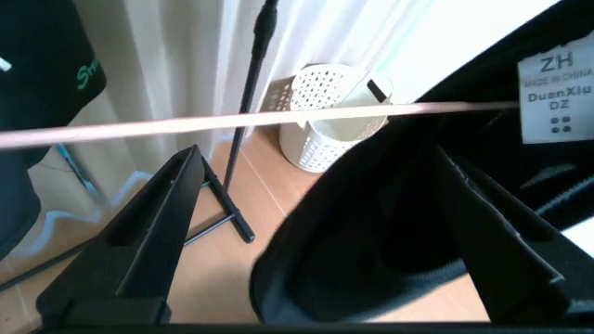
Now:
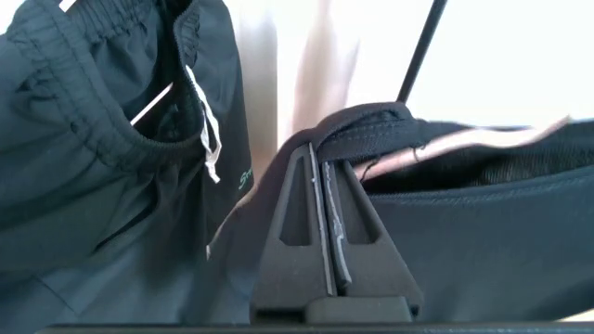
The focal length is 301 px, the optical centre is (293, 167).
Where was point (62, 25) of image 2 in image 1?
out of view
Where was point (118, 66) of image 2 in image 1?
out of view
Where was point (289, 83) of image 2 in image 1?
out of view
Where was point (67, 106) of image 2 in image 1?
out of view
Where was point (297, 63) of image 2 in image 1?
out of view
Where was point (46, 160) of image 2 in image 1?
out of view
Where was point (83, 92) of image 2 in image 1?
out of view
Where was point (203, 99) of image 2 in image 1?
out of view
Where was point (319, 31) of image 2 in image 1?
out of view
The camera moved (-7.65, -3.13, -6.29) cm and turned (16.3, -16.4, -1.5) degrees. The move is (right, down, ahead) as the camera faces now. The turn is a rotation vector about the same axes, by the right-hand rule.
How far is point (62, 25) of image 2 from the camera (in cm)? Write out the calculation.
In image 1: out of view, so can't triangulate
Estimated depth ≈ 21.3 cm
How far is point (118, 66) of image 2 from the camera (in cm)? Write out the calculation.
In image 1: out of view, so can't triangulate
Estimated depth ≈ 31.5 cm
